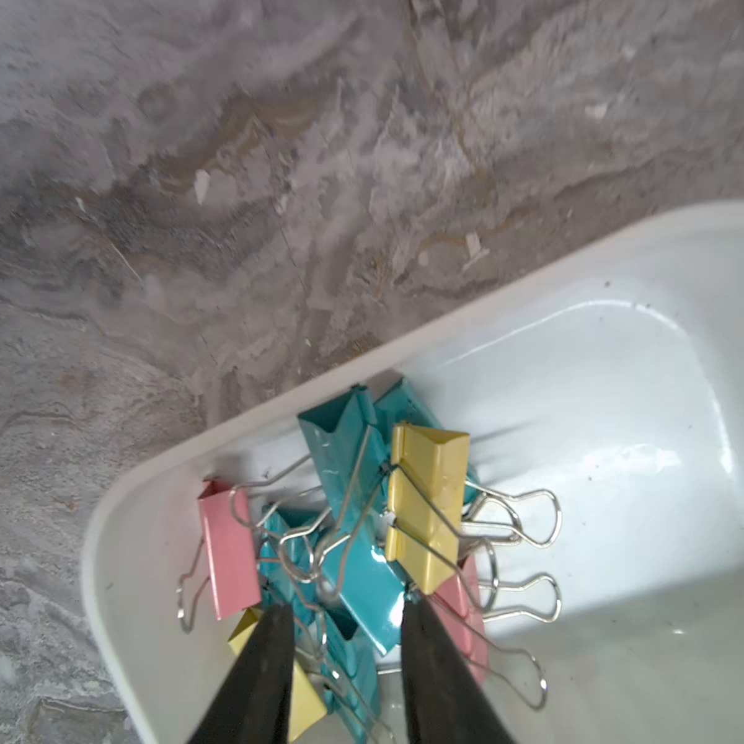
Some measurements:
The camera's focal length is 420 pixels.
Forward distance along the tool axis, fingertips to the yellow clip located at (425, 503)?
Looks like 45 mm.
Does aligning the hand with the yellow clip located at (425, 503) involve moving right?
yes
